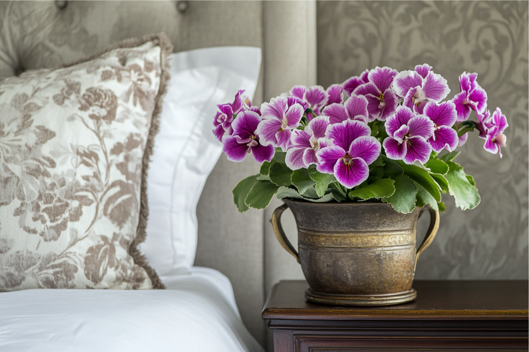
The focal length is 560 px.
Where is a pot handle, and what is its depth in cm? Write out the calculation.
Pixel: (428, 233)
Edges: (413, 274), (436, 210)
Size in pixels = sqrt((436 - 413)^2 + (274 - 210)^2) = 68 px
True size ≈ 10.8 cm
Depth = focal length * true size / size in pixels = 560 * 10.8 / 68 = 88.9 cm
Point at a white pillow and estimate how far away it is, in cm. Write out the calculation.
Pixel: (190, 148)
Edges: (158, 274), (218, 48)
Size in pixels = sqrt((218 - 158)^2 + (274 - 48)^2) = 234 px
True size ≈ 47.2 cm
Depth = focal length * true size / size in pixels = 560 * 47.2 / 234 = 113.0 cm
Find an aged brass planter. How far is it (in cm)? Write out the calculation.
Pixel: (356, 251)
Edges: (277, 235), (415, 262)
Size in pixels = sqrt((415 - 277)^2 + (262 - 235)^2) = 141 px
True size ≈ 21.1 cm
Depth = focal length * true size / size in pixels = 560 * 21.1 / 141 = 83.8 cm
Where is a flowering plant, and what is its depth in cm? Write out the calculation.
Pixel: (361, 140)
Edges: (224, 150), (503, 131)
Size in pixels = sqrt((503 - 224)^2 + (150 - 131)^2) = 280 px
True size ≈ 40.7 cm
Depth = focal length * true size / size in pixels = 560 * 40.7 / 280 = 81.4 cm
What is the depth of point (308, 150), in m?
0.771
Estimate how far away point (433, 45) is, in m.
1.251
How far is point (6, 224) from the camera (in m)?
0.915
